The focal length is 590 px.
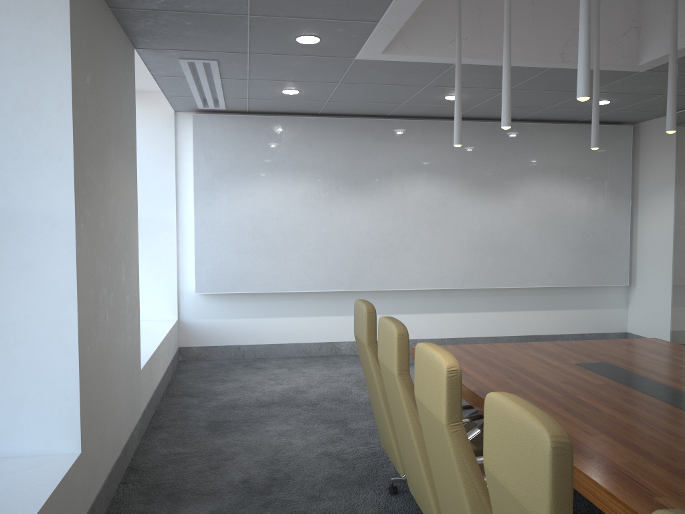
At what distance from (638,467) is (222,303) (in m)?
6.67

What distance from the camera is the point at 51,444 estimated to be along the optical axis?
11.3 ft

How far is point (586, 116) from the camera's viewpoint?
28.3 ft

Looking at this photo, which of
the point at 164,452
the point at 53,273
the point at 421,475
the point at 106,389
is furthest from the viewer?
the point at 164,452

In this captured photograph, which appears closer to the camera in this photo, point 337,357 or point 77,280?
point 77,280

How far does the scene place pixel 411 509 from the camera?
13.2 feet

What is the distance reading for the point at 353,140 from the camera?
27.7 feet

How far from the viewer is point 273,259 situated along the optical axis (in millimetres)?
8366

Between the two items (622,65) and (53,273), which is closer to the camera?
(53,273)

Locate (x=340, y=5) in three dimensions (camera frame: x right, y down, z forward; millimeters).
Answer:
(-12, -1804, 4250)

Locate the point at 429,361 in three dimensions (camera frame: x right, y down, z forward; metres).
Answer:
(0.37, 0.44, 2.53)

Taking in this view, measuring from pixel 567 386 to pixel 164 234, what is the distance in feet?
19.8

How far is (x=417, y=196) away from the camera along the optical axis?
864 centimetres

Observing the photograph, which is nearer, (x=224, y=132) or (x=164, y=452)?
(x=164, y=452)

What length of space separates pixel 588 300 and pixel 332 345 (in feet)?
13.6

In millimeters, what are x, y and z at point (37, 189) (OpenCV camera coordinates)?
(-1727, -380, 3355)

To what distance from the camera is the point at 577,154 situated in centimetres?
901

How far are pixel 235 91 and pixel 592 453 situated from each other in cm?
569

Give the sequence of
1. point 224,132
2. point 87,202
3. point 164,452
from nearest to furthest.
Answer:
point 87,202, point 164,452, point 224,132

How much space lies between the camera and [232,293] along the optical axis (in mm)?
8503

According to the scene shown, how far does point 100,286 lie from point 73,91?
128cm

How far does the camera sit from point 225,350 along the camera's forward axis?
8521 millimetres

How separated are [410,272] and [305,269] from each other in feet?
5.06
